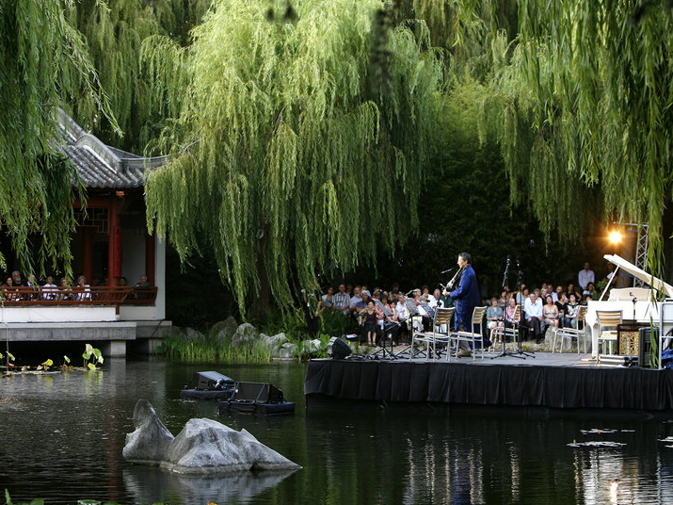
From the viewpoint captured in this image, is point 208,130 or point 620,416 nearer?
point 620,416

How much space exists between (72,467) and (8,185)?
12.3 feet

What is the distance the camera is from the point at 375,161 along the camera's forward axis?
2286 cm

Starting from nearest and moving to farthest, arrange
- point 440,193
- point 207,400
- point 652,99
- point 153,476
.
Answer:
point 652,99 < point 153,476 < point 207,400 < point 440,193

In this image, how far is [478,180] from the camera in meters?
26.2

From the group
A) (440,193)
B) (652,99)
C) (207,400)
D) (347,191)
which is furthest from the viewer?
(440,193)

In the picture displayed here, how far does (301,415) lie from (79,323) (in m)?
10.5

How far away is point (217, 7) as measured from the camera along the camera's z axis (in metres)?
23.1

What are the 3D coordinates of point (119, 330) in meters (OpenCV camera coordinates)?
(-4.75, 1.70, 24.07)

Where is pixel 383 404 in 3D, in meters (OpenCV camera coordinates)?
(0.65, 2.10, 15.23)

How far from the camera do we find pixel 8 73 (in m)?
7.20

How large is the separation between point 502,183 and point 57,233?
62.0 ft

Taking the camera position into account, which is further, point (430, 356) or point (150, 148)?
point (150, 148)

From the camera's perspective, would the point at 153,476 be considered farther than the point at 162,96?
No

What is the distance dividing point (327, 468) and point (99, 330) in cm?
1456

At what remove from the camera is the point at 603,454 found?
11068 millimetres

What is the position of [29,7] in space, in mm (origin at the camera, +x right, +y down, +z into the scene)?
(-2008, -1605, 7199)

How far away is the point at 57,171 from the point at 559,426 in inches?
296

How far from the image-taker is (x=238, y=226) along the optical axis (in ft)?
72.2

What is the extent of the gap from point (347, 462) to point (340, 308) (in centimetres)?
1463

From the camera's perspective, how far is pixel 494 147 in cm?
2600

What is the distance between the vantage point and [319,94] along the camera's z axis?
70.7 ft

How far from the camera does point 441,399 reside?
14.7 meters
